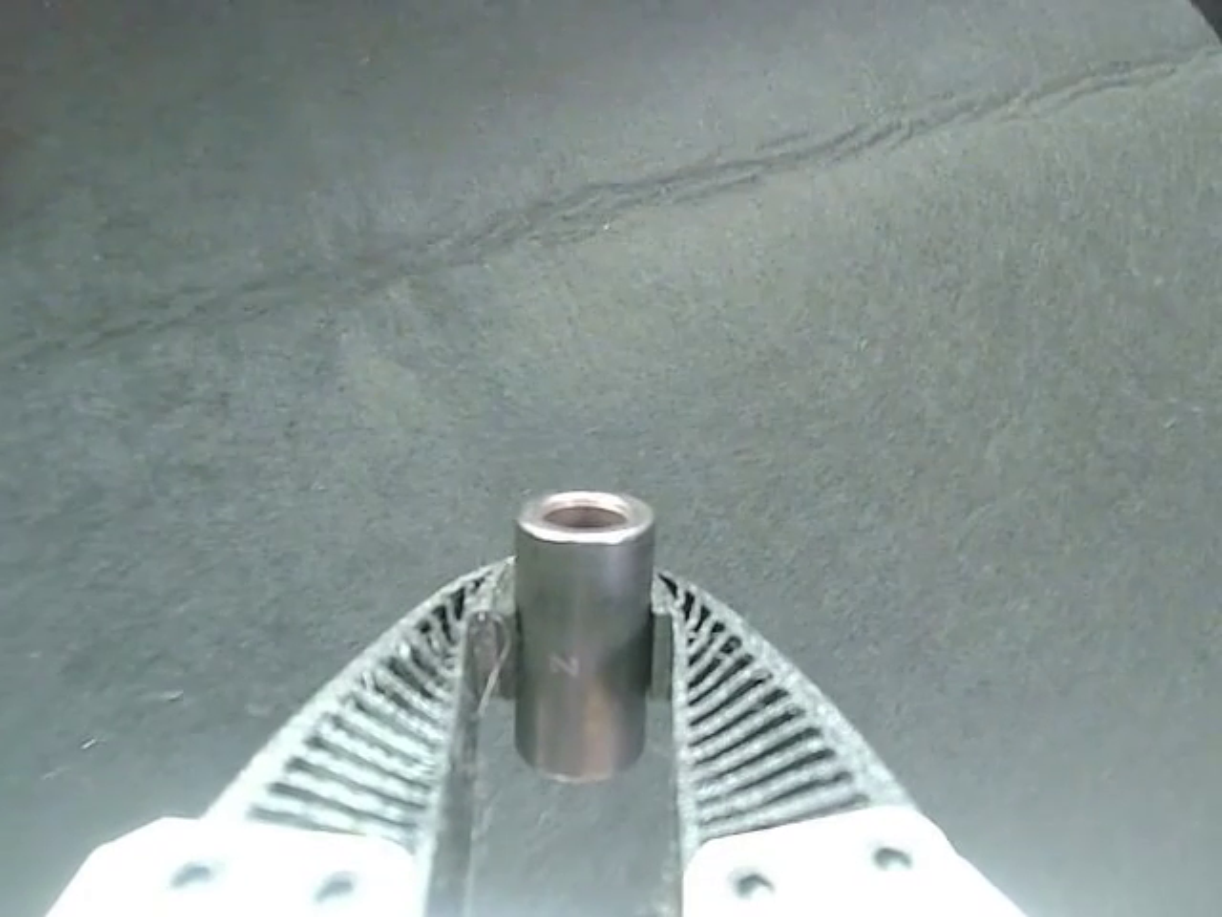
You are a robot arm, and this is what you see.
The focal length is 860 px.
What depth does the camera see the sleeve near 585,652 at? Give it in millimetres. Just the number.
118
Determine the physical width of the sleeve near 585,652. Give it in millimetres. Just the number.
20
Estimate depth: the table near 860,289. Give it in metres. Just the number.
0.30
